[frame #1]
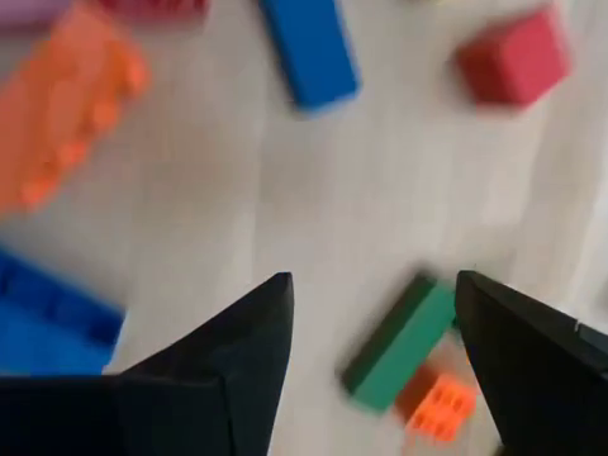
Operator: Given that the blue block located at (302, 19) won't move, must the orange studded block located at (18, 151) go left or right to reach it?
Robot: right
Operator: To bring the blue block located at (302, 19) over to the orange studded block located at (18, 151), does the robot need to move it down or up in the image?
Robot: down
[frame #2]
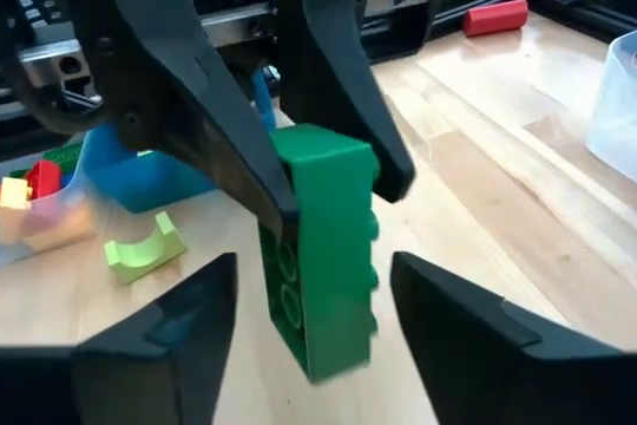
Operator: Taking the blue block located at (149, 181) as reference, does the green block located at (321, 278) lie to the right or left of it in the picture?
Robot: right
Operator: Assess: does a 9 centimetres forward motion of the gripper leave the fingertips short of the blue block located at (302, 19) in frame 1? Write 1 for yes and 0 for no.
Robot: 0
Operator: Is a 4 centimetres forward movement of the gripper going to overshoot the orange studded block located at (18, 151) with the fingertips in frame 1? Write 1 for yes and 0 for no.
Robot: 1
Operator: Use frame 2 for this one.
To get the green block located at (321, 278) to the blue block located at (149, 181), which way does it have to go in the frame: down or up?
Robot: up
